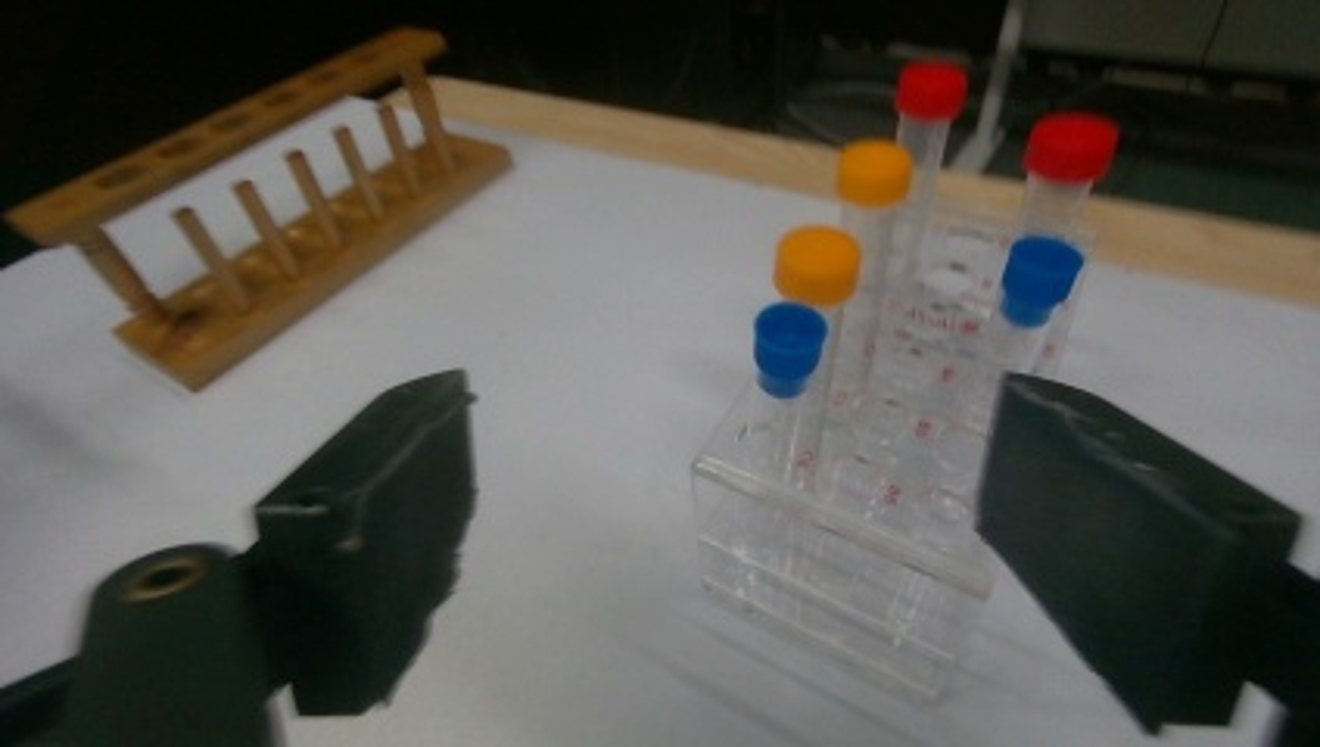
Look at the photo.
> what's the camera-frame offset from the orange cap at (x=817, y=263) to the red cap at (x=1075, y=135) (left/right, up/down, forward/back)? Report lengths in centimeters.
7.5 right; 3.8 up; 1.8 forward
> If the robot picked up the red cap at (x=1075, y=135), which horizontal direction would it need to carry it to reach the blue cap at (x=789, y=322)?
left
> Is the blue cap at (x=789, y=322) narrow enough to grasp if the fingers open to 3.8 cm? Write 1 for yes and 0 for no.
1
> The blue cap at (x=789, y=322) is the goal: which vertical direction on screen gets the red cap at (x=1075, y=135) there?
down
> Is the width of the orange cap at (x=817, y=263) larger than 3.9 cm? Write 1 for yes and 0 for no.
0
